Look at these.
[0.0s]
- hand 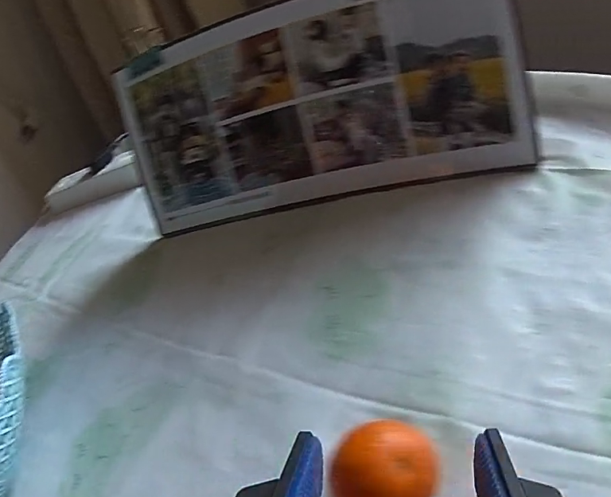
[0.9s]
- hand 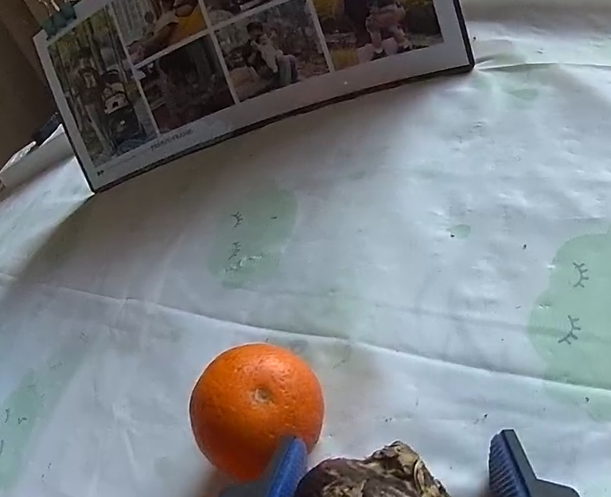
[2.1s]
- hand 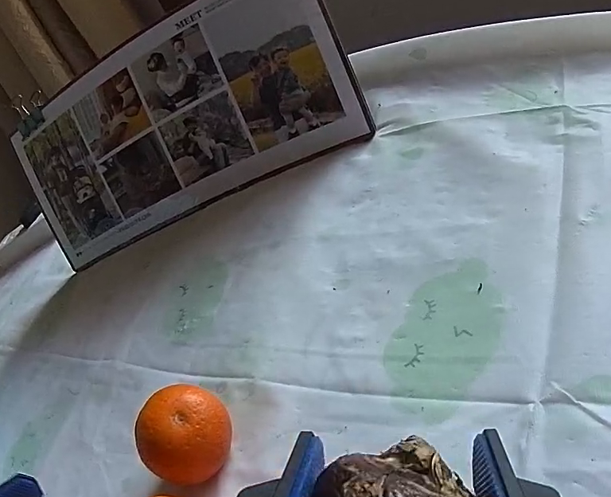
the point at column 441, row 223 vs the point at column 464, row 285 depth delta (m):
0.03
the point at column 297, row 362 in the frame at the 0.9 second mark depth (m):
0.14
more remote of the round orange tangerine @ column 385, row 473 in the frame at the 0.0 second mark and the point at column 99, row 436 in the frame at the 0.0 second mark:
point at column 99, row 436 in the frame at the 0.0 second mark
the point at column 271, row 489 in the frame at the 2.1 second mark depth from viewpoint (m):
0.09
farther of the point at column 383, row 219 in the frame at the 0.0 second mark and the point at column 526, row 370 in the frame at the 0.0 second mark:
point at column 383, row 219 in the frame at the 0.0 second mark
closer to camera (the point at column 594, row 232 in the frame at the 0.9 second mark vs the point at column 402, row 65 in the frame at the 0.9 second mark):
point at column 594, row 232 in the frame at the 0.9 second mark
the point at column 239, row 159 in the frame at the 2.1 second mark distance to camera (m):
0.35
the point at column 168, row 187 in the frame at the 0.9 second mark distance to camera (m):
0.31
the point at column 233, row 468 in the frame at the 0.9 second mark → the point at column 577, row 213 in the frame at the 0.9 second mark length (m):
0.14
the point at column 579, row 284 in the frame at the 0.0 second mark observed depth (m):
0.20
